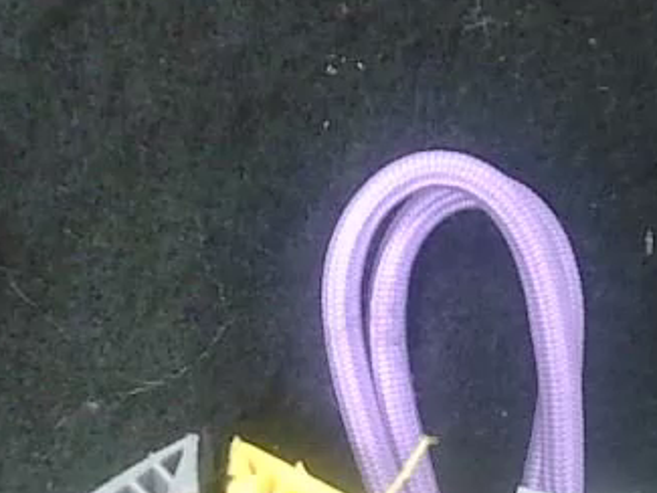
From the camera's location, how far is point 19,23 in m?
0.14

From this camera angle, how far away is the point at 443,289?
0.456 ft

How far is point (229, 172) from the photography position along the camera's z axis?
0.14m

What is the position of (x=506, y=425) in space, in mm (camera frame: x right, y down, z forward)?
(27, 27, 137)

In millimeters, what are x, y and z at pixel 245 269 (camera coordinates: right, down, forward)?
(-13, 4, 138)

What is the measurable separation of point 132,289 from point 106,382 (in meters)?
0.01

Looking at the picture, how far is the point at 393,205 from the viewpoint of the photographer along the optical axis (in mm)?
139

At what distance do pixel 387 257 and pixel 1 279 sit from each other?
5.8 centimetres

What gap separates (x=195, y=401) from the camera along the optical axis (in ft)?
0.45

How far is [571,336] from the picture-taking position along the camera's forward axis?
13.6cm

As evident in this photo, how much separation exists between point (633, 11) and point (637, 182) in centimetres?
2.7

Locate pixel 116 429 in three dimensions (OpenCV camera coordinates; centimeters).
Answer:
(-3.2, 2.7, 13.5)

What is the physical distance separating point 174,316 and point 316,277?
0.073 feet

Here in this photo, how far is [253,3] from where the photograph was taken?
144mm

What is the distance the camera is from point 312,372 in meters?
0.14

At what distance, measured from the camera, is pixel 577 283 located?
0.14 metres

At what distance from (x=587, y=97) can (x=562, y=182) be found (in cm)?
1.4

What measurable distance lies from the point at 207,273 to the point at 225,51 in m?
0.03
